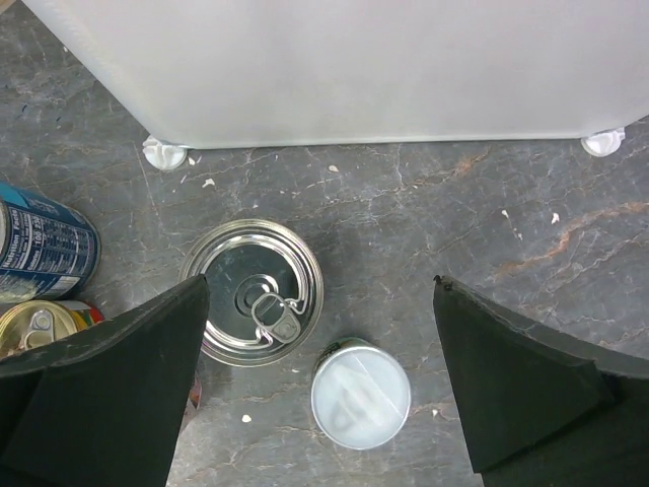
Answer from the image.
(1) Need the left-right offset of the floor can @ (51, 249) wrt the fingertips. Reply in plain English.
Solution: Something like 18.6 cm left.
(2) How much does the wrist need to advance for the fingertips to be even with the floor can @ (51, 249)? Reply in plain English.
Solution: Looks like 8.8 cm.
